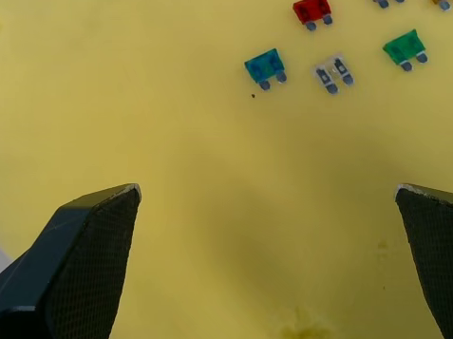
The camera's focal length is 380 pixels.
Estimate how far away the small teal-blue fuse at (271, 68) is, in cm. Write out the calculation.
Real size ~ 1.8 cm
Opposite edges: (252, 78), (282, 63)
Size in the image = sqrt((282 - 252)**2 + (78 - 63)**2) = 34 px
Distance = focal length * real size / size in the image = 380 * 1.8 / 34 = 20.1 cm
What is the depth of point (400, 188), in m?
0.103
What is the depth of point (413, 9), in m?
0.205
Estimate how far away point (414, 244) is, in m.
0.093
